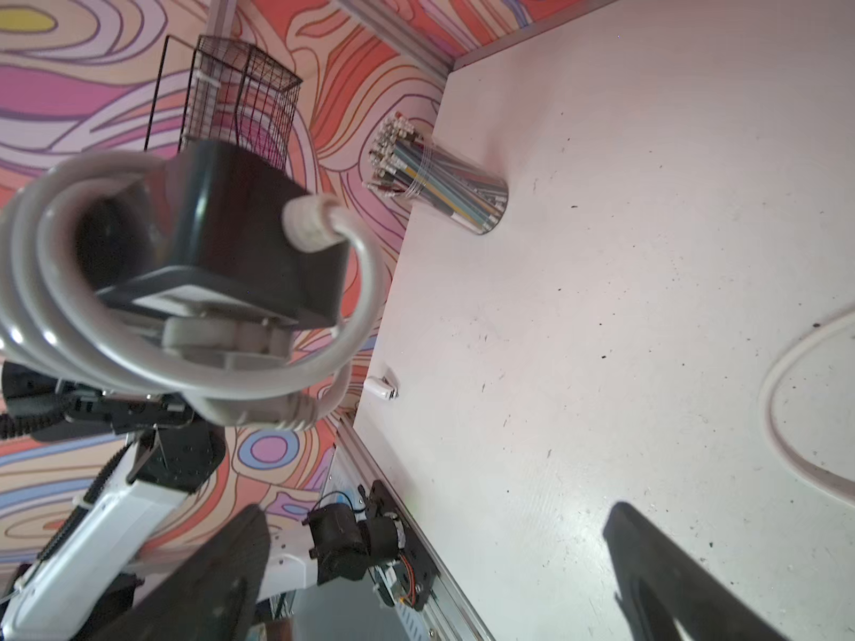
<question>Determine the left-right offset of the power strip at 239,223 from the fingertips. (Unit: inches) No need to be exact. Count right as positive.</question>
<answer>-2</answer>
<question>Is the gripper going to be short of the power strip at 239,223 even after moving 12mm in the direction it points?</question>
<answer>yes</answer>
